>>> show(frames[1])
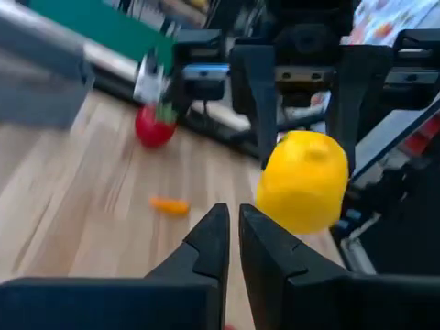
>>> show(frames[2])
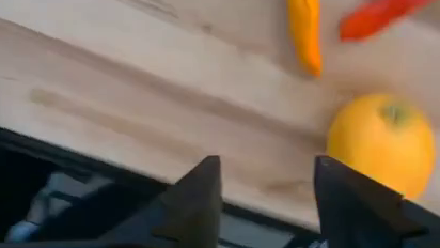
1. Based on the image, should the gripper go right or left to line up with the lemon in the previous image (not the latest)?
Right.
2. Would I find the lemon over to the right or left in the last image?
Right.
